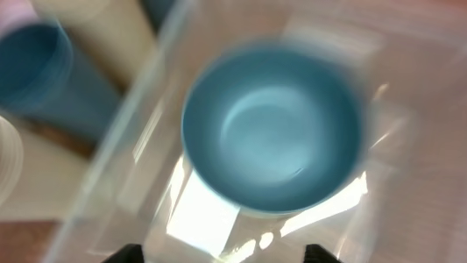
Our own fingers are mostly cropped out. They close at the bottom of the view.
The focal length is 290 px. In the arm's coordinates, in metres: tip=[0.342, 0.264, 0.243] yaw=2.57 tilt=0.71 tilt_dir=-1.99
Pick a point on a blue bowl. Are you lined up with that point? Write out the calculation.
Blue bowl: pixel (274, 121)
Where the gripper would land if lowered straight down: (246, 242)
Error right in the picture ~ 0.037 m
Error up in the picture ~ 0.138 m
Picture right, in the arm's axes = (cos(yaw), sin(yaw)) = (cos(2.57), sin(2.57)) = (-0.841, 0.541)
Picture up, in the arm's axes = (-sin(yaw), cos(yaw)) = (-0.541, -0.841)
Move = error right * picture right + error up * picture up = 0.037 * (-0.841, 0.541) + 0.138 * (-0.541, -0.841) = (-0.106, -0.096) m
Goal = tip + move = (0.342, 0.264) + (-0.106, -0.096) = (0.236, 0.168) m
Length of the move = sqrt((-0.106)**2 + (-0.096)**2) = 0.143 m
Lined up (within 0.02 m)? 0.143 >= 0.02, so no
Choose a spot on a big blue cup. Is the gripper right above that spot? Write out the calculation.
Big blue cup: pixel (48, 91)
Where the gripper would land if lowered straight down: (246, 242)
Error right in the picture ~ -0.151 m
Error up in the picture ~ 0.120 m
Picture right, in the arm's axes = (cos(yaw), sin(yaw)) = (cos(2.57), sin(2.57)) = (-0.841, 0.541)
Picture up, in the arm's axes = (-sin(yaw), cos(yaw)) = (-0.541, -0.841)
Move = error right * picture right + error up * picture up = -0.151 * (-0.841, 0.541) + 0.120 * (-0.541, -0.841) = (0.062, -0.183) m
Goal = tip + move = (0.342, 0.264) + (0.062, -0.183) = (0.404, 0.081) m
Length of the move = sqrt(0.062**2 + (-0.183)**2) = 0.193 m
Lined up (within 0.02 m)? 0.193 >= 0.02, so no
